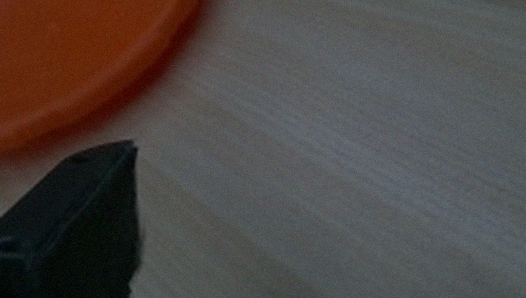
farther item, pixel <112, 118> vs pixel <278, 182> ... Pixel <112, 118>
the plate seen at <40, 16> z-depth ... 9.5 in
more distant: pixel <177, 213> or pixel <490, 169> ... Pixel <177, 213>
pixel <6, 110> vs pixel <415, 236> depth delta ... 3.1 in
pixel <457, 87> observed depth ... 6.0 in
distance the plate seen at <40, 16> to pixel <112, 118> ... 3.1 in
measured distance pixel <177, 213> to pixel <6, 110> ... 3.6 in
